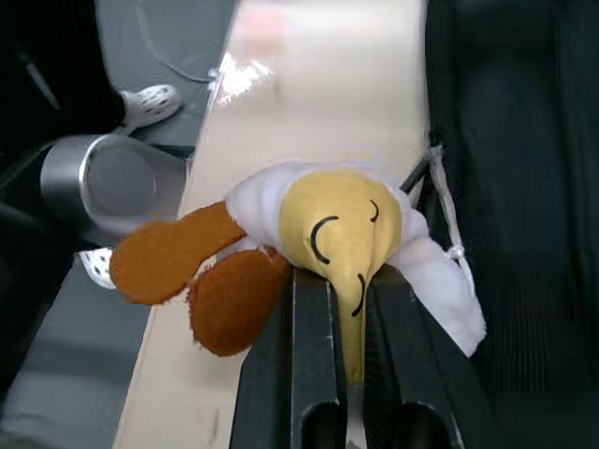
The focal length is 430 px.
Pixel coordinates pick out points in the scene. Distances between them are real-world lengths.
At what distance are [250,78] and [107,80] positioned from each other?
0.765 m

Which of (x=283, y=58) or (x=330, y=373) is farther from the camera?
(x=283, y=58)

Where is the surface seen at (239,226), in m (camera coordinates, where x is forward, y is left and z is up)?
(0.105, 0.015, 0.000)

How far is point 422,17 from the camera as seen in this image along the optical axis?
0.234 m

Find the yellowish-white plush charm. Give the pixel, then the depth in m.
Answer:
(313, 228), 0.081 m

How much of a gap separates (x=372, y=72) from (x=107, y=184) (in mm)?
223

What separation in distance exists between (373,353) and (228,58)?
0.197 meters

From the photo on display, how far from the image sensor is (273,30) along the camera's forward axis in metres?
0.236

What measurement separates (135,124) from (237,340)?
0.953 metres

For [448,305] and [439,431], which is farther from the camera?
[448,305]

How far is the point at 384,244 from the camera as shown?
87 millimetres

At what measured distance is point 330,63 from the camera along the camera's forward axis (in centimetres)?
22.2

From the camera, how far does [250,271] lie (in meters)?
0.093

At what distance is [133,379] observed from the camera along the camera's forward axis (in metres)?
0.159

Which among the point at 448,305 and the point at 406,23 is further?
the point at 406,23

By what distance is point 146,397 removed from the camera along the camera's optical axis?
15.4 cm

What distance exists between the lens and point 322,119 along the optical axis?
204 millimetres

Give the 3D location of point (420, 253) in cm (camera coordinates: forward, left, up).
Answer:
(10.3, -2.9, -0.7)
